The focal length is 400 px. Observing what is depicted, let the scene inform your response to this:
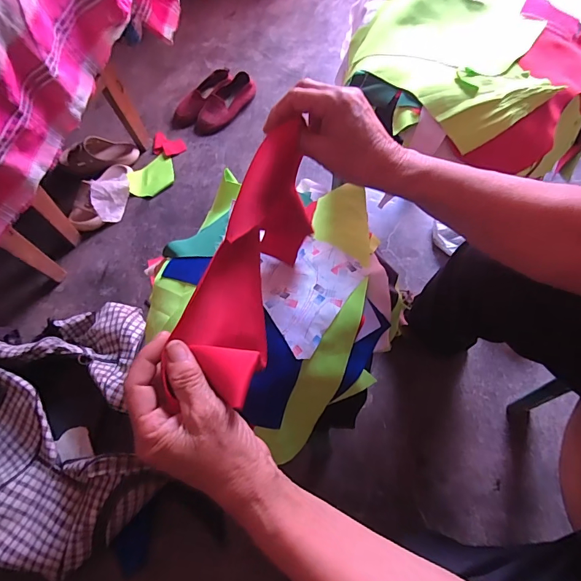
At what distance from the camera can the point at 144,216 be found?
39.51 inches

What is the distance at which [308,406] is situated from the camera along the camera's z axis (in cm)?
48.4

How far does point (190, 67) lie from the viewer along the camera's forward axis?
1289mm

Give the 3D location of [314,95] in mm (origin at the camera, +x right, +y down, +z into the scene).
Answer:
(20, -162, 329)

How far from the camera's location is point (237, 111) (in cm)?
115.3

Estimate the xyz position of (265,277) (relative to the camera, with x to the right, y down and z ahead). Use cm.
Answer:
(-3.2, -1.6, 50.5)

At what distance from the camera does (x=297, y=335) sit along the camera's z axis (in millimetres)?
473

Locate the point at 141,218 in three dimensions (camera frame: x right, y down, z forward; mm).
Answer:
(-376, -182, 1001)

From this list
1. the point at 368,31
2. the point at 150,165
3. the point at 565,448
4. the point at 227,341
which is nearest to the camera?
the point at 227,341

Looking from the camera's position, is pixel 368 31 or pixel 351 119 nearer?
pixel 351 119

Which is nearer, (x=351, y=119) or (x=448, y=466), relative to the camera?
(x=351, y=119)

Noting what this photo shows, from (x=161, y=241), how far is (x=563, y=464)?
0.881 metres

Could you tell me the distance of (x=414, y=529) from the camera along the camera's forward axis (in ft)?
2.131

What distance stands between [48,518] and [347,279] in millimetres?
624

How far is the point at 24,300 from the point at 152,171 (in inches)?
17.79

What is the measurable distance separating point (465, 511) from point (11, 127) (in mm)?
970

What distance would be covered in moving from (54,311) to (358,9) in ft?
2.768

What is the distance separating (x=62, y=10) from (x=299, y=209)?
59.8 cm

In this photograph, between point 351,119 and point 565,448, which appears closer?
point 351,119

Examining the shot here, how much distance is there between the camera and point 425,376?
77.2 cm

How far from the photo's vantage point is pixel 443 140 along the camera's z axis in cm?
46.4

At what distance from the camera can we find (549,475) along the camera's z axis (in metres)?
0.668

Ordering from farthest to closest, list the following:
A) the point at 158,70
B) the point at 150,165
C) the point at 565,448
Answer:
the point at 158,70 → the point at 150,165 → the point at 565,448
